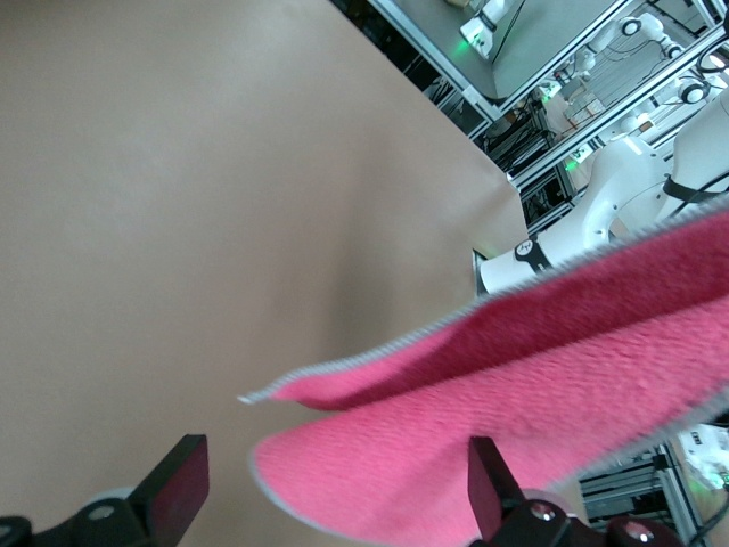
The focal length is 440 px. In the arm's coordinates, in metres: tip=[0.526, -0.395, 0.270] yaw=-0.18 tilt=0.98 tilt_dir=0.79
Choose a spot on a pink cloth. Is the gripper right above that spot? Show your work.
Pink cloth: at (535, 421)
Where the gripper would land: (338, 446)
Gap right in the image ≈ 0.037 m
Gap up in the image ≈ -0.001 m
Image right, in the arm's axes = (cos(yaw), sin(yaw)) = (cos(-0.18), sin(-0.18)) = (0.984, -0.179)
Image up, in the arm's axes = (-sin(yaw), cos(yaw)) = (0.179, 0.984)
Move = gap right × image right + gap up × image up = 0.037 × (0.984, -0.179) + (-0.001) × (0.179, 0.984) = (0.036, -0.008) m
New position = tip + move = (0.526, -0.395) + (0.036, -0.008) = (0.562, -0.403) m
Length of the move = √(0.036² + (-0.008)²) = 0.037 m
Lined up (within 0.02 m)? 0.037 ≥ 0.02, so no
